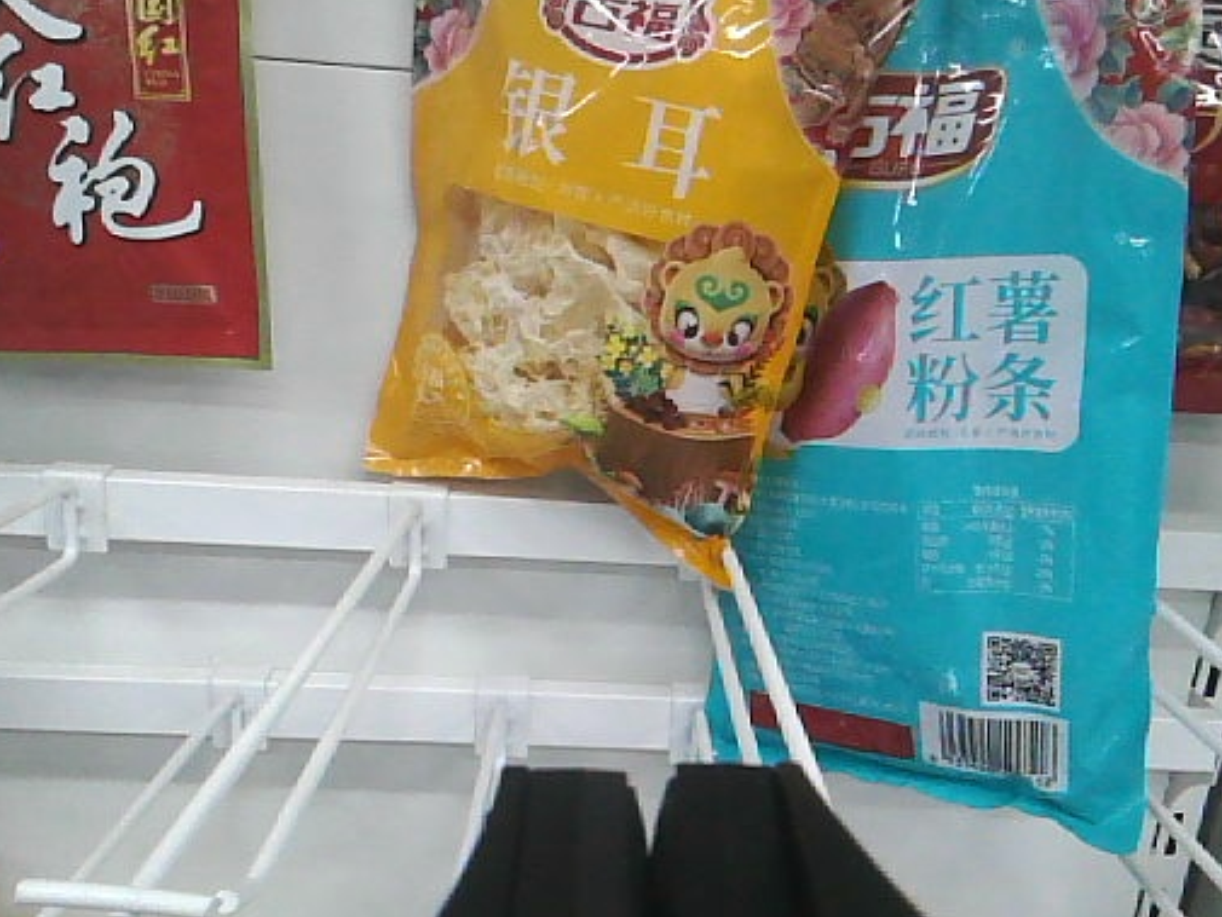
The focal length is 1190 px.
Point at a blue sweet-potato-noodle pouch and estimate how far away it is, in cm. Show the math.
Position in the image: (973, 429)
Edge pixels: (783, 396), (1167, 423)
Apparent size = sqrt((1167 - 783)**2 + (423 - 396)**2) = 385 px
Physical size ~ 13.8 cm
Distance from the camera = focal length * physical size / apparent size = 1190 * 13.8 / 385 = 42.7 cm
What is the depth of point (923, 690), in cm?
47.6
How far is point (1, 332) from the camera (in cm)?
47.9
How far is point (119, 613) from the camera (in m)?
0.568
